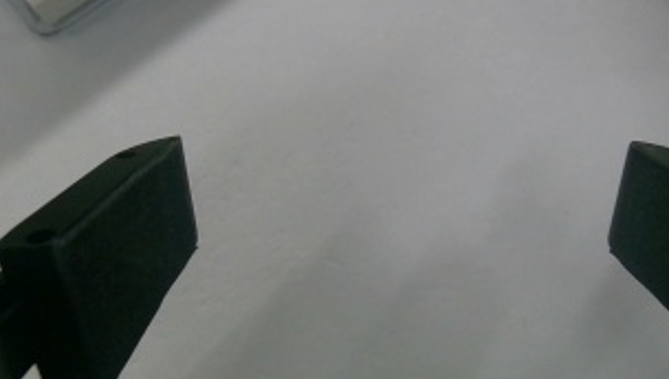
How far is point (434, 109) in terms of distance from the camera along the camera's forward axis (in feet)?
0.493

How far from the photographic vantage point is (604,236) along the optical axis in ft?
0.409

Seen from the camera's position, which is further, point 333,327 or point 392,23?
point 392,23

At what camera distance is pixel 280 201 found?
5.65 inches

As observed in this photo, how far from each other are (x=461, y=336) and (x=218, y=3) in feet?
0.488

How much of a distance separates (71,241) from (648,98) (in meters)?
0.157

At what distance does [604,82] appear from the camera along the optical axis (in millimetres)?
145

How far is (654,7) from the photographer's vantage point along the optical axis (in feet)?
0.509

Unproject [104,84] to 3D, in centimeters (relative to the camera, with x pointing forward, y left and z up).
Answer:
(17.5, 8.2, 3.8)

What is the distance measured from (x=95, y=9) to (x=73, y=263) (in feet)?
0.535

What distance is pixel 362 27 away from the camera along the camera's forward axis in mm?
170

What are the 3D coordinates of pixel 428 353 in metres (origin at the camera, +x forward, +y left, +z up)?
(0.119, -0.023, -0.041)

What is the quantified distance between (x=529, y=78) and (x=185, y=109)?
0.378 feet

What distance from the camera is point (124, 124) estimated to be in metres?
0.166

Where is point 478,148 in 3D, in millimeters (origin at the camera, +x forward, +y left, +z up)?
(142, -44, 12)

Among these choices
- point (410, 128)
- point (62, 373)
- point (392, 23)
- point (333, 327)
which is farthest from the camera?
point (392, 23)

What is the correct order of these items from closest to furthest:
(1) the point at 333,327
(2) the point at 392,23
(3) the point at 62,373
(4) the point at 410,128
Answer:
(3) the point at 62,373, (1) the point at 333,327, (4) the point at 410,128, (2) the point at 392,23

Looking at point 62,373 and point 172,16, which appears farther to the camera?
point 172,16

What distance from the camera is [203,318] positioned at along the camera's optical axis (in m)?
0.131

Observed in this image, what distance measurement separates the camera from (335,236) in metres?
0.136

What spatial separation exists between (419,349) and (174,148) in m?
0.075

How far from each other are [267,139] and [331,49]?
4.1 cm
